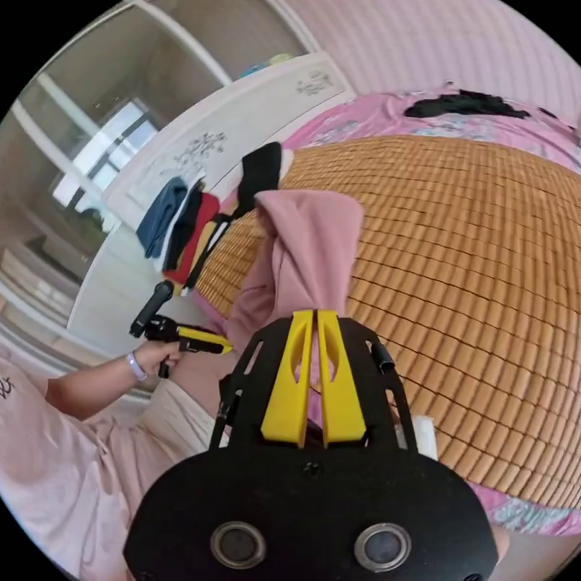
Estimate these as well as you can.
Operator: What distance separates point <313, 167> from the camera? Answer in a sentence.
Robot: It's about 32.2 inches away.
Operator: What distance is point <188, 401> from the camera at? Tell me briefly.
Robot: 15.5 inches from the camera.
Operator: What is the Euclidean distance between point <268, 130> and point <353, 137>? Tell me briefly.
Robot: Just about 26.1 inches.
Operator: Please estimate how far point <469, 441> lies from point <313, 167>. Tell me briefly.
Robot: Best guess: 40.3 inches.
